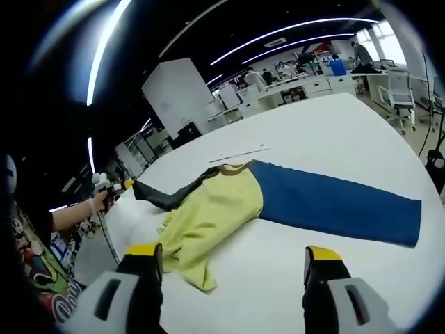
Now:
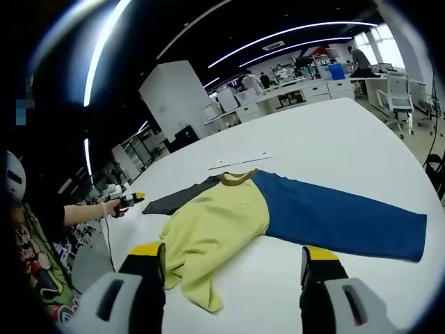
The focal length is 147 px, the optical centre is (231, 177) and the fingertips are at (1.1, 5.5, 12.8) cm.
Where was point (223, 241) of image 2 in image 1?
[219, 224]
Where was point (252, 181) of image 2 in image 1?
[249, 171]
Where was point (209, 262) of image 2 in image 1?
[205, 244]
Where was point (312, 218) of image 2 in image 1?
[304, 202]
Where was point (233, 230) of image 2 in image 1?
[229, 214]
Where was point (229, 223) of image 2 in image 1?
[225, 208]
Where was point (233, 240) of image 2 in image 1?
[228, 223]
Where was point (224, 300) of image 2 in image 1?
[218, 280]
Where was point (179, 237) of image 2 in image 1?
[178, 224]
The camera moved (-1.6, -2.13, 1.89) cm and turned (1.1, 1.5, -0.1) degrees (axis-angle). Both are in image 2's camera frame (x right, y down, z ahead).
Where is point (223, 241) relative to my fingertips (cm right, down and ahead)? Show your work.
Match in image 1: (219, 224)
Lens distortion: too large to triangulate
Estimated depth ≈ 26.6 cm
Right of the camera ≈ -1.5 cm
Down from the camera ≈ 12.4 cm
Offset = (right, down, depth) - fingertips = (-1.5, 12.4, 26.6) - (1.1, 5.5, 12.8) = (-2.6, 6.9, 13.8) cm
Would closing now pinch that exact spot? no
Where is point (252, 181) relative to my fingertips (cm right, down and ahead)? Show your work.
Match in image 1: (249, 171)
Lens distortion: small
Corrected for the turn = (249, 171) rotated by (-1.1, -1.5, 0.1) degrees = (245, 174)
Disparity in x = 245 - 252 = -7 px, too small to triangulate
Estimated depth ≈ 38.5 cm
Right of the camera ≈ 5.5 cm
Down from the camera ≈ 1.2 cm
Offset = (right, down, depth) - fingertips = (5.5, 1.2, 38.5) - (1.1, 5.5, 12.8) = (4.4, -4.3, 25.7) cm
Would closing now pinch that exact spot? no
